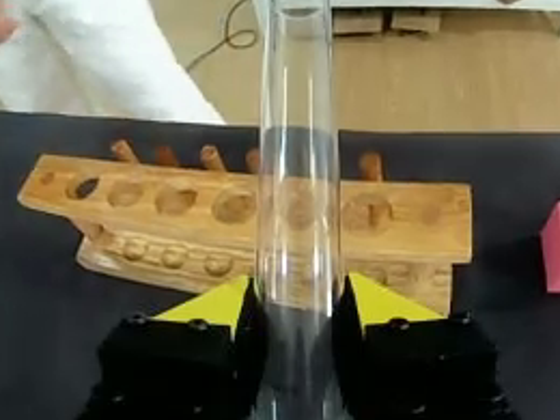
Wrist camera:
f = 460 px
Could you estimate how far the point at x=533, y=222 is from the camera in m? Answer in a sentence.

It's 0.259m away.

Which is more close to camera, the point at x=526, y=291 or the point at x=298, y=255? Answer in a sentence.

The point at x=298, y=255 is nearer the lens.

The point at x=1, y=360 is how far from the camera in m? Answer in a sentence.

The camera is 0.273m from the point at x=1, y=360.

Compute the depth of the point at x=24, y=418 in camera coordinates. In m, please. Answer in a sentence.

I'd say 0.249m.

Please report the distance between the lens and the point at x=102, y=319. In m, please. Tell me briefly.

Roughly 0.282m from the viewpoint.

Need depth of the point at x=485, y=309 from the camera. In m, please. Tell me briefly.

Depth: 0.240m.

